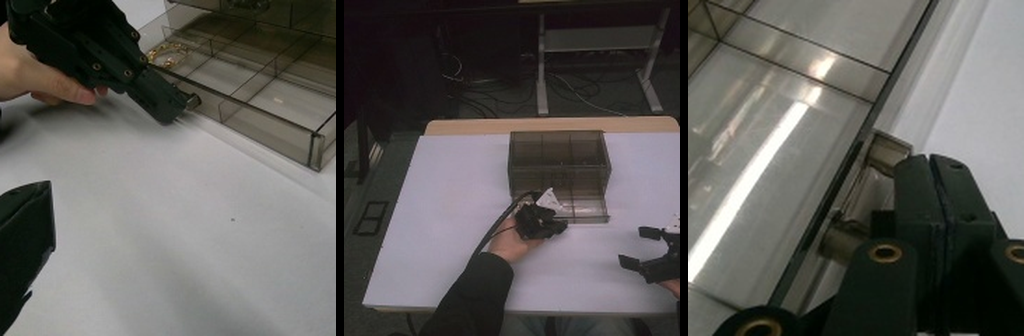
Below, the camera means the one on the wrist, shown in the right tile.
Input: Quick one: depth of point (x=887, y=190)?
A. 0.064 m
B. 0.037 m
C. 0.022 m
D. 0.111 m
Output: D.
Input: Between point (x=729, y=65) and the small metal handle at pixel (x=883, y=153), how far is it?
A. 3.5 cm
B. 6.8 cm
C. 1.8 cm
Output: B.
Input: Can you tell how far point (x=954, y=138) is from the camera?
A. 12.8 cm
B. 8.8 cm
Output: A.
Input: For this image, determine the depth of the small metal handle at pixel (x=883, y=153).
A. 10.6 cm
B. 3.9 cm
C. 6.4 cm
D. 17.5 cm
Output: A.
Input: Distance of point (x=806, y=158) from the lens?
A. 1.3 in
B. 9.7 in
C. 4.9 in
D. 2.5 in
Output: C.
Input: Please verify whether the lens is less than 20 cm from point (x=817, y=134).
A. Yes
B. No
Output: A.
